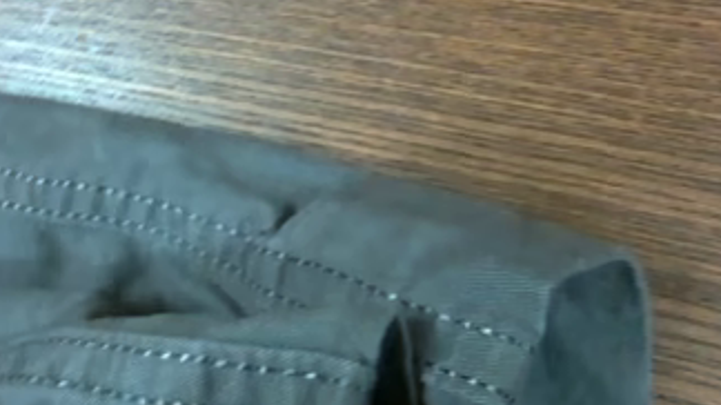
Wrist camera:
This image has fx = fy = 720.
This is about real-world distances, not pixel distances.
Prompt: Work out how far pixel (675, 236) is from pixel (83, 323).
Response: 11.1cm.

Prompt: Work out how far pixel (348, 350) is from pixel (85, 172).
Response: 6.8cm.

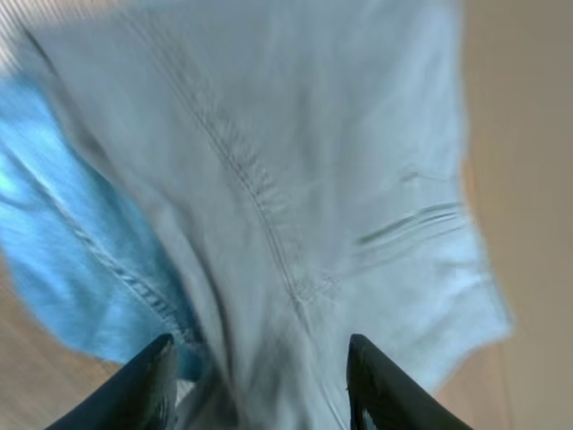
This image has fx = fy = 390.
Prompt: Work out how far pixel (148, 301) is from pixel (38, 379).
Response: 6.5cm.

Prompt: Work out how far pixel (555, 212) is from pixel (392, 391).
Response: 42.9cm.

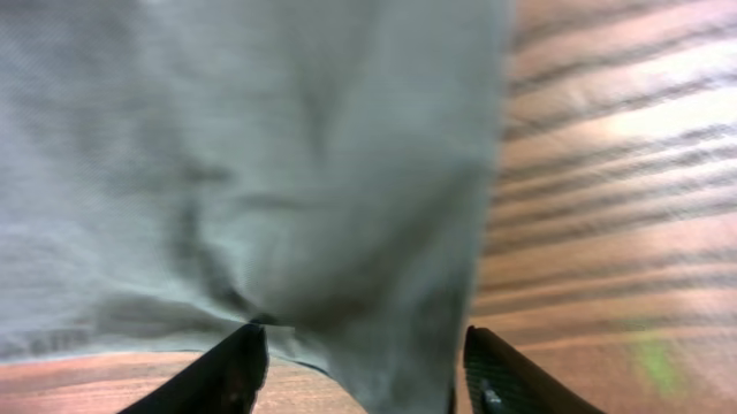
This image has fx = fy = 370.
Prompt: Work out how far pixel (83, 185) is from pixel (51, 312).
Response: 6.8cm.

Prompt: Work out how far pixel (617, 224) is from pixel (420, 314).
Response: 5.7cm.

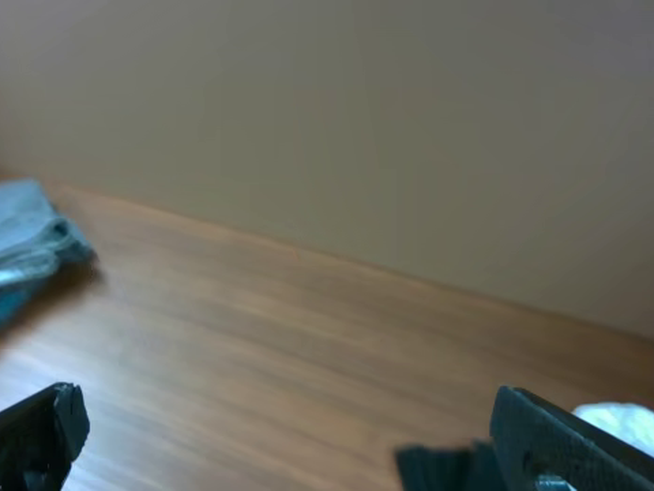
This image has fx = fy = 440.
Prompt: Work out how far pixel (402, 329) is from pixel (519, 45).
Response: 39.4cm.

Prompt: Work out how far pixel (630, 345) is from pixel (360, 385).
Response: 41.7cm.

